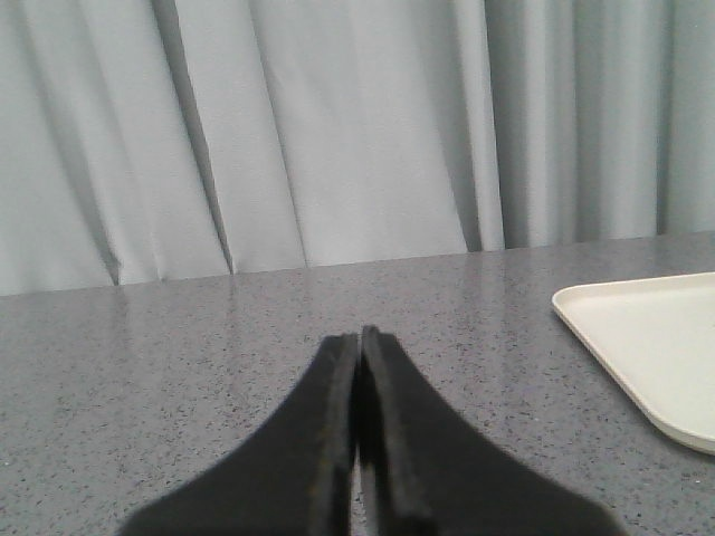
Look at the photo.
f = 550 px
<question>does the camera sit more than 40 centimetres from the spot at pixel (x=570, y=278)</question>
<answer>Yes.</answer>
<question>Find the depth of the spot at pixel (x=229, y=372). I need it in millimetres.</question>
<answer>401 millimetres.</answer>
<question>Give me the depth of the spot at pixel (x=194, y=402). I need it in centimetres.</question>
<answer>36.3 centimetres.</answer>
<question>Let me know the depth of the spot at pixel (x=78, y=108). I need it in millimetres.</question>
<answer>610 millimetres.</answer>
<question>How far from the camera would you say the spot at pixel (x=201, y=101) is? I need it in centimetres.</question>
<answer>58.2 centimetres.</answer>
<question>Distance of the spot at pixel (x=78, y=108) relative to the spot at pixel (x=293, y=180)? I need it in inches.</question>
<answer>9.7 inches.</answer>
